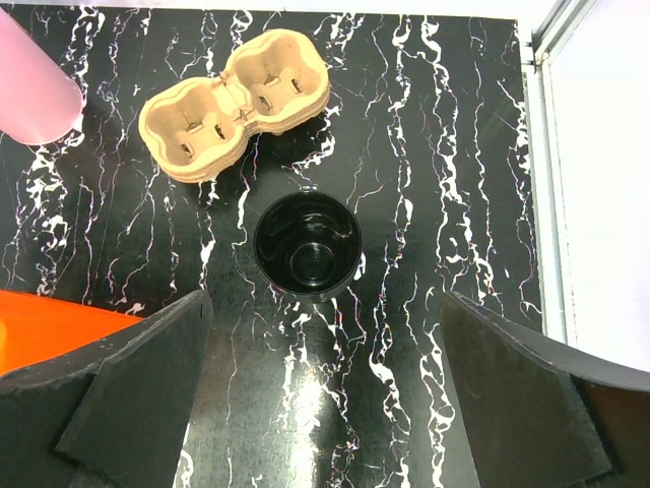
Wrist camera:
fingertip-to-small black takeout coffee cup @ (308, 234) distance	9.9 in
